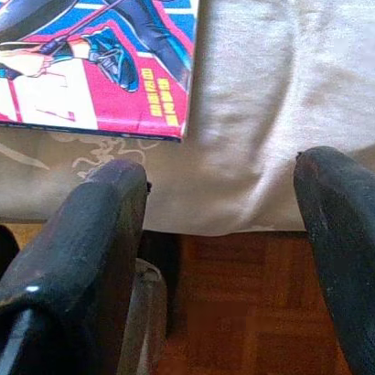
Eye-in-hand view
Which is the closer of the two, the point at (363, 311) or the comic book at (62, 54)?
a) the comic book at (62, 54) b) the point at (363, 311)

b) the point at (363, 311)

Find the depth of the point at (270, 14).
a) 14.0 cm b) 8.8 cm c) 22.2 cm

c) 22.2 cm

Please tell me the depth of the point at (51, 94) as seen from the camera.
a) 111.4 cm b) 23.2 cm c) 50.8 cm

b) 23.2 cm

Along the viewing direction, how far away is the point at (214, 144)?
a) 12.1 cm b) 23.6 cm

b) 23.6 cm

